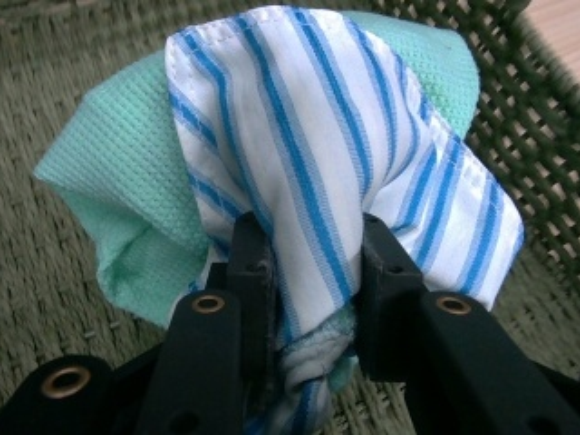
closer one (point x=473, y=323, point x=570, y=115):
point x=473, y=323
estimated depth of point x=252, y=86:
9.3cm
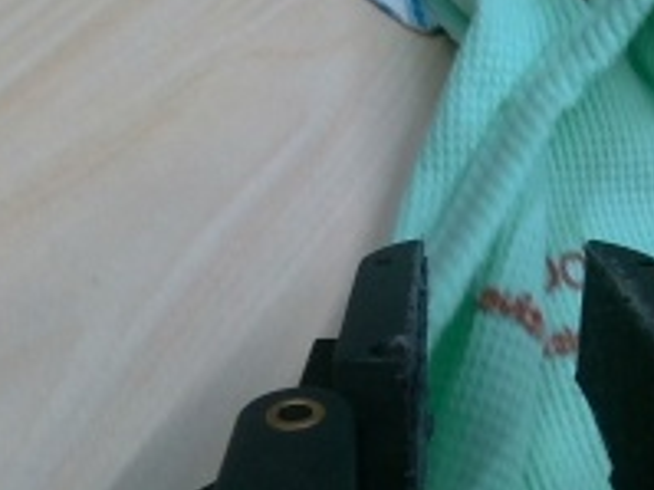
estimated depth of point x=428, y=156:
15.4cm
